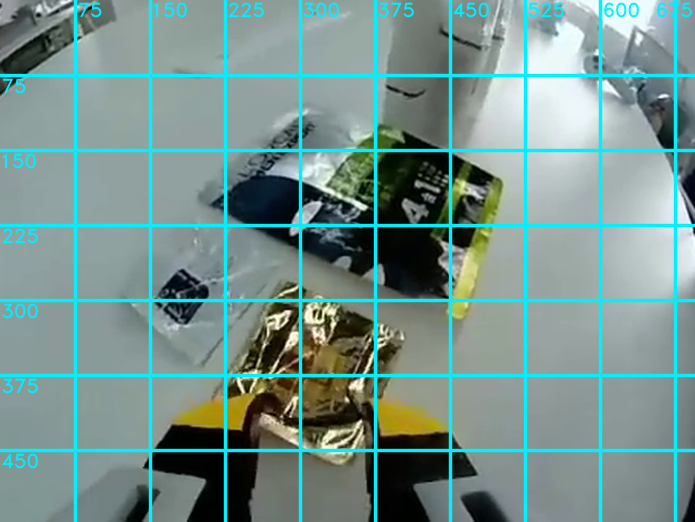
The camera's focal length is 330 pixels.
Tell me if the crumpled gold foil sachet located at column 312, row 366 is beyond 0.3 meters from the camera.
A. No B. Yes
A
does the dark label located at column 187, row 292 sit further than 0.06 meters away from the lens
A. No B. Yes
B
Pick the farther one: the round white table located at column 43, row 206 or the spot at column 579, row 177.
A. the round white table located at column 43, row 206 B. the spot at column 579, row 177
B
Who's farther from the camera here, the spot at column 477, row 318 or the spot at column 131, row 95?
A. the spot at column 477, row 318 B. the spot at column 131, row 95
B
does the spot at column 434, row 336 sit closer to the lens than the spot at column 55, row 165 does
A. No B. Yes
B
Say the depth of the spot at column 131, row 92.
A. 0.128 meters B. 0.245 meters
B
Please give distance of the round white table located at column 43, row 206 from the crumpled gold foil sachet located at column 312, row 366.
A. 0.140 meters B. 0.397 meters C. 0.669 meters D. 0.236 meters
D
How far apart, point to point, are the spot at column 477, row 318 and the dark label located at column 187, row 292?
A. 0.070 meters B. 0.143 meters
B
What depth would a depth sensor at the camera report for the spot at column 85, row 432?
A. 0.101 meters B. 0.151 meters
A
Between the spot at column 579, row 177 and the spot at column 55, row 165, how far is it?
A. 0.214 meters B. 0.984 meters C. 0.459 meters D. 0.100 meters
C
